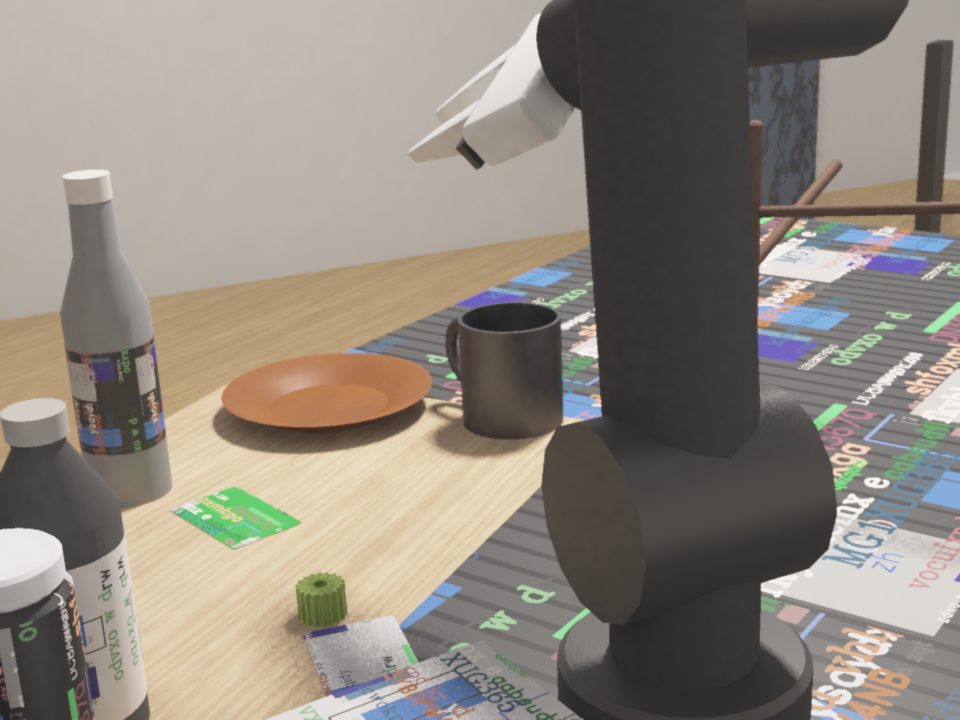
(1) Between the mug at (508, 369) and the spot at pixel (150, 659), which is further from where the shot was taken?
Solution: The mug at (508, 369) lies farther out.
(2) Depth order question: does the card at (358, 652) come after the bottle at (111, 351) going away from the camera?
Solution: No
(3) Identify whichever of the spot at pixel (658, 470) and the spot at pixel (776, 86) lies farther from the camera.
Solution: Farther: the spot at pixel (776, 86)
